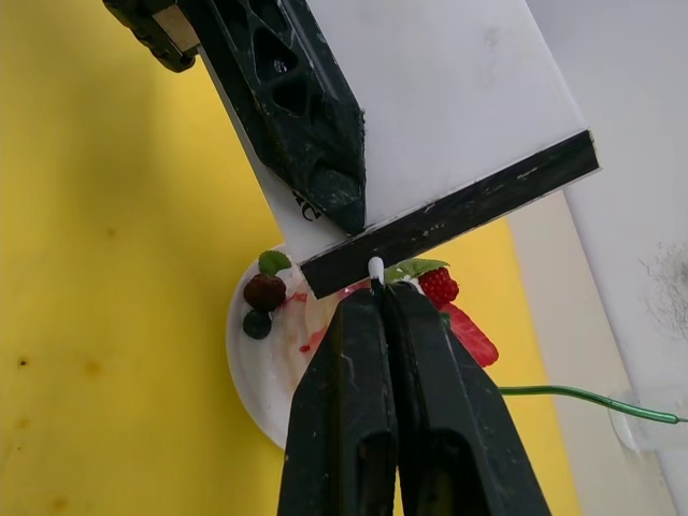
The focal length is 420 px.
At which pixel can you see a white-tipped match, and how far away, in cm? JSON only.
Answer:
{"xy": [375, 267], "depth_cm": 10.8}

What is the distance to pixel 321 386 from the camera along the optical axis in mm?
67

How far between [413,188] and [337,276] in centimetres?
3.1

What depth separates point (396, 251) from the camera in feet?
0.369

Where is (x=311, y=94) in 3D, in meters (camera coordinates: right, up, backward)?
(-0.008, 0.038, -0.099)

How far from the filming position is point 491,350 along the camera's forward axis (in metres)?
0.192

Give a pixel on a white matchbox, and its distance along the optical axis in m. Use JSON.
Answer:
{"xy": [430, 119], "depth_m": 0.109}

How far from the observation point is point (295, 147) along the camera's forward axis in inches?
3.96

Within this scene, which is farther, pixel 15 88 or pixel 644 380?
pixel 644 380

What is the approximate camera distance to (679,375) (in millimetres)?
526

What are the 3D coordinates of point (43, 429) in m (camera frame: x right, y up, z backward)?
(-0.108, -0.062, -0.147)

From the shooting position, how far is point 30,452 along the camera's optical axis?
142mm

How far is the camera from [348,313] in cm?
7.7

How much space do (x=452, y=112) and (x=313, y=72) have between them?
38 mm

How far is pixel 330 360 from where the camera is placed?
71mm

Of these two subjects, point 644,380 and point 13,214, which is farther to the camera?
point 644,380

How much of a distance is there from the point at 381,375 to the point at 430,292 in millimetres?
128

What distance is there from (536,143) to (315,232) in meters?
0.062

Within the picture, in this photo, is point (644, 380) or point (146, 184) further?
point (644, 380)
